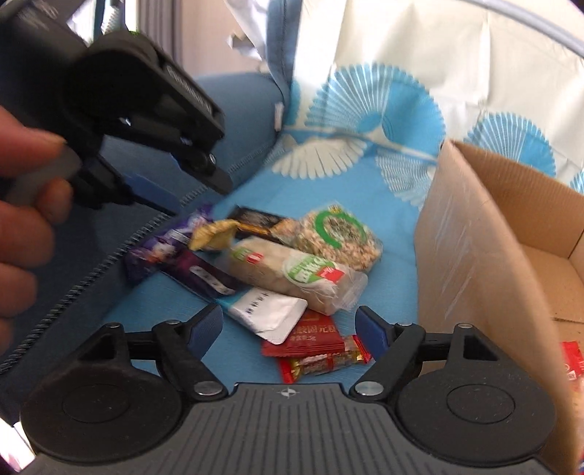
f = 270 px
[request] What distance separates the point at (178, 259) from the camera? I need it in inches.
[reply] about 10.1 inches
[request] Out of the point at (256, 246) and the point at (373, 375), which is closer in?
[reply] the point at (373, 375)
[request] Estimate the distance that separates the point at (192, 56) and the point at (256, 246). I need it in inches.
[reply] about 33.8 inches
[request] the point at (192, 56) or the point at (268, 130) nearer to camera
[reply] the point at (268, 130)
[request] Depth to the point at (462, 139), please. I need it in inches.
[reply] about 15.9 inches
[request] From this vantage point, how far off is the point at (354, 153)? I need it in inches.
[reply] about 17.8 inches
